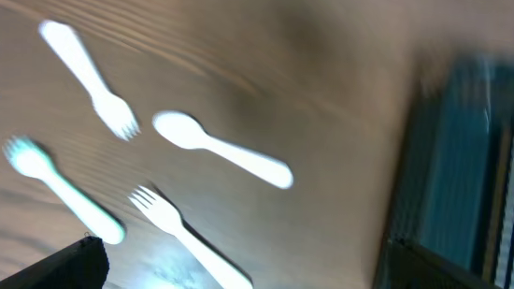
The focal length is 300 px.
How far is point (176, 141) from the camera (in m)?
0.339
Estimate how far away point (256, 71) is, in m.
0.354
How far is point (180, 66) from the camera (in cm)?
35.1
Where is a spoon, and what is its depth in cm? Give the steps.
Position in the image: (221, 151)
Edge pixels: (153, 116), (292, 184)
Span in the image = √((292 - 153)² + (184 - 116)²) = 155 px
Physical span ≈ 17.3 cm
Distance from the camera = focal length × physical span / span in the image = 300 × 17.3 / 155 = 33.5 cm
